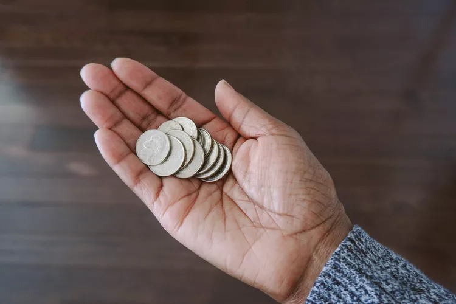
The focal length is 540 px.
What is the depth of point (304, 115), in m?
0.464
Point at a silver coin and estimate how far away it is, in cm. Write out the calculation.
Position in the image: (171, 159)
Edge pixels: (160, 176), (182, 143)
Span in pixels = √((182 − 160)² + (176 − 143)²) = 40 px
Actual span ≈ 2.5 cm
Distance from the camera = focal length × actual span ÷ span in pixels = 540 × 2.5 ÷ 40 = 33.8 cm
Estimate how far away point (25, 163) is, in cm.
44.0
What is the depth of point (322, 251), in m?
0.321
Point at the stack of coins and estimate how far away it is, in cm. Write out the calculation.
Position in the image: (183, 151)
Edge pixels: (137, 140), (230, 162)
Span in pixels = √((230 − 137)² + (162 − 140)²) = 96 px
Actual span ≈ 6.1 cm
Distance from the camera = focal length × actual span ÷ span in pixels = 540 × 6.1 ÷ 96 = 34.3 cm
